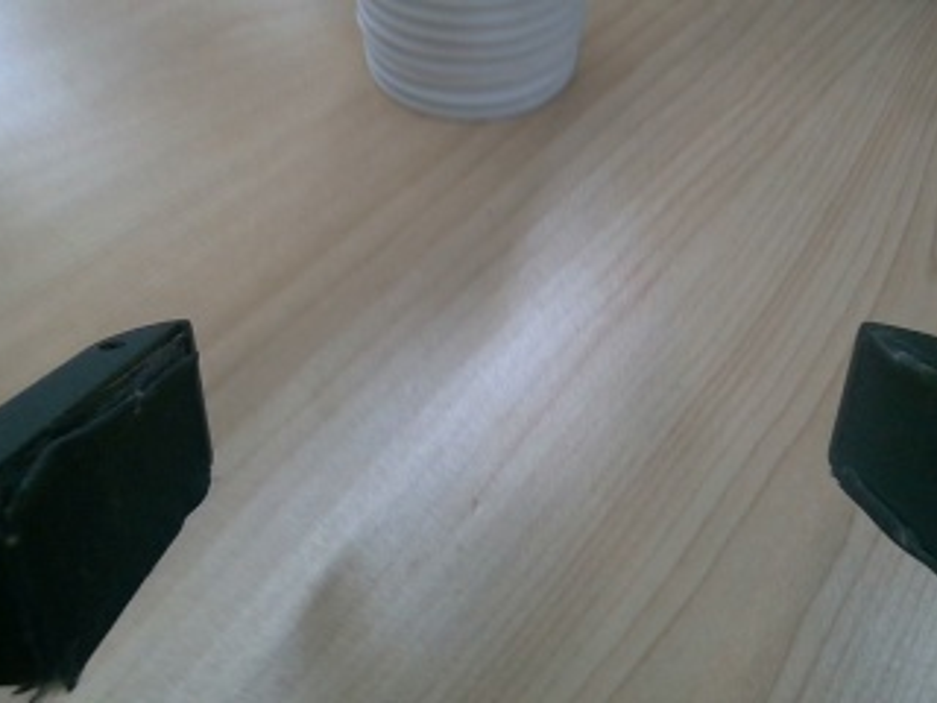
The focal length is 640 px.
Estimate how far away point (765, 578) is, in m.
0.129
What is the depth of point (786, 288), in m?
0.167
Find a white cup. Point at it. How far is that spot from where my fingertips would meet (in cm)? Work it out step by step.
Where the fingertips would meet: at (536, 363), depth ≈ 11.2 cm
White cup: at (472, 60), depth ≈ 18.4 cm
Ahead = object depth - fingertip depth = 18.4 - 11.2 = 7.2 cm
Right of the fingertips ≈ -1.2 cm
Down from the fingertips ≈ -8.7 cm
Distance = √(ahead² + right² + down²) = √(7.2² + (-1.2)² + (-8.7)²) = 11.4 cm
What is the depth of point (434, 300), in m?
0.165
